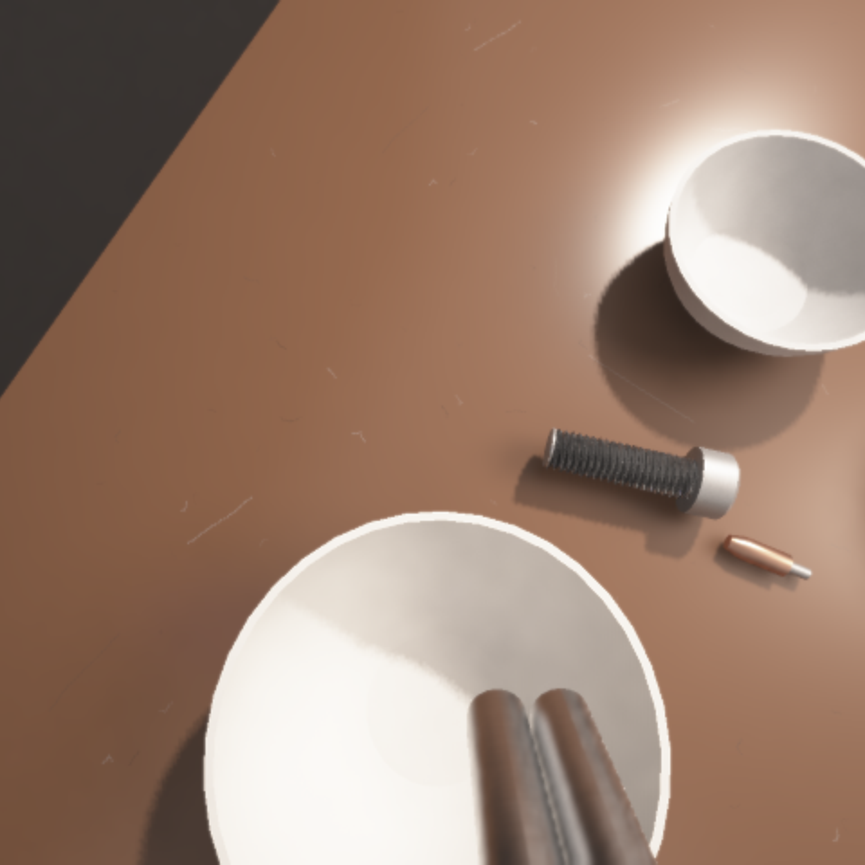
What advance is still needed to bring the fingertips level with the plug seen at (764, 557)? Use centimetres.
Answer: 15.8
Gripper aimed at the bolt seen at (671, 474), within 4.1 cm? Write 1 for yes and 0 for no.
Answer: 0
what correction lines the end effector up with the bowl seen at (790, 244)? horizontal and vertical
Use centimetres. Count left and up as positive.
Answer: (-17.4, 12.3)
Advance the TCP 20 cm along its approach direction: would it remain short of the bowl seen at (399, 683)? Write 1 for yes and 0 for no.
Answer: 0
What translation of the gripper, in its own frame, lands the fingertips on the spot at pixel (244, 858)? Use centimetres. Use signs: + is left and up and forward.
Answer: (8.0, -10.0, 7.7)
